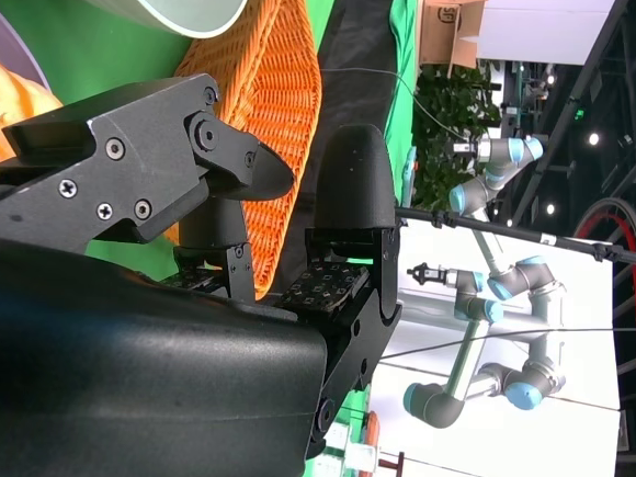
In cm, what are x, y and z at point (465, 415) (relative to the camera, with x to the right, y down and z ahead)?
(60.8, 72.9, 173.5)

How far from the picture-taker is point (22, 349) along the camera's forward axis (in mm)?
62

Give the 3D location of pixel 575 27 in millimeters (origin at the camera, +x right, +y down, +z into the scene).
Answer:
(1414, -1160, 2261)

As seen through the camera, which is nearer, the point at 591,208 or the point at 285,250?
the point at 285,250

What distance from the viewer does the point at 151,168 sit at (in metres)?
0.104

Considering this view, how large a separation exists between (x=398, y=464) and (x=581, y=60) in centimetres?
251.9

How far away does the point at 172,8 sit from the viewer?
265mm

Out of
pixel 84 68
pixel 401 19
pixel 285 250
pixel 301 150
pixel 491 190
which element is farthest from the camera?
pixel 491 190

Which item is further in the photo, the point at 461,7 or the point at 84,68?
the point at 461,7

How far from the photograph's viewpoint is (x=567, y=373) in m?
1.699

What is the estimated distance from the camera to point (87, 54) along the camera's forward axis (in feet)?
0.937

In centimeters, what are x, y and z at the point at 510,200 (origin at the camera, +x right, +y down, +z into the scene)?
(239.2, -47.8, 520.1)

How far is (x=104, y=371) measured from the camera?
6.8 centimetres

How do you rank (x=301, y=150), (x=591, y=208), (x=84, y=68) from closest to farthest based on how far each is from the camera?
(x=84, y=68) < (x=301, y=150) < (x=591, y=208)

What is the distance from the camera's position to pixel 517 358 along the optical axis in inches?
64.37

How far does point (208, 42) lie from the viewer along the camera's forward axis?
1.229 feet

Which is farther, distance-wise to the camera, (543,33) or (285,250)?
(543,33)

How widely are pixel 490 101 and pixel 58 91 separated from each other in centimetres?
474.0

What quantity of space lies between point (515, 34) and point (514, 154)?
1.584 m

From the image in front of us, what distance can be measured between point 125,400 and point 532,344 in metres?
1.759

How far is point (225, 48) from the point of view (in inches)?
13.81

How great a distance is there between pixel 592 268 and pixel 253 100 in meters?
2.064

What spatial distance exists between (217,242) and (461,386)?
1346mm
